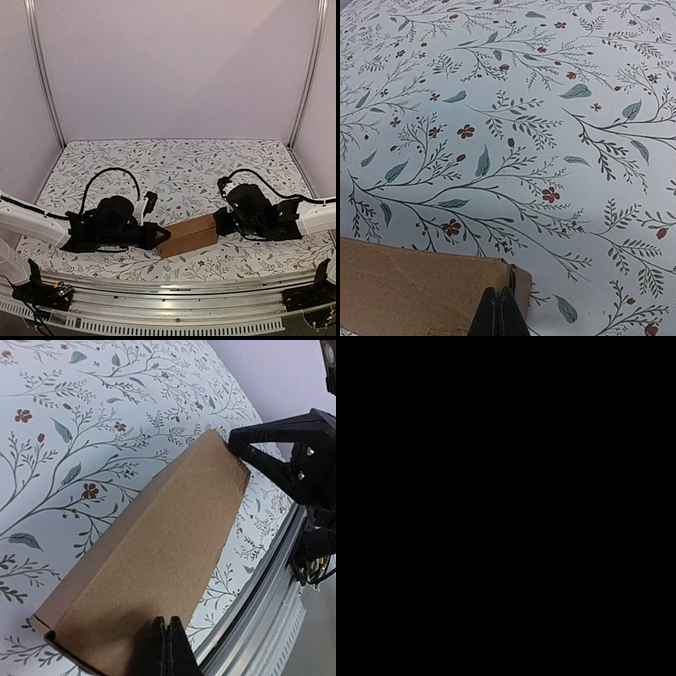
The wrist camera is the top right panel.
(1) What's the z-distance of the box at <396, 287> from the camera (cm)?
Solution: 10.6 cm
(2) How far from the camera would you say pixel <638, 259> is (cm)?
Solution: 17.6 cm
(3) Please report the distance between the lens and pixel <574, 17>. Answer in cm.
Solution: 30.6 cm
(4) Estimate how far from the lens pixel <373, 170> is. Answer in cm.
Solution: 24.8 cm
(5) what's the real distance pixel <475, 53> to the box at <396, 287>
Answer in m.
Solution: 0.281 m
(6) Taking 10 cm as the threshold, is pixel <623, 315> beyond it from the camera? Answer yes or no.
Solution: Yes
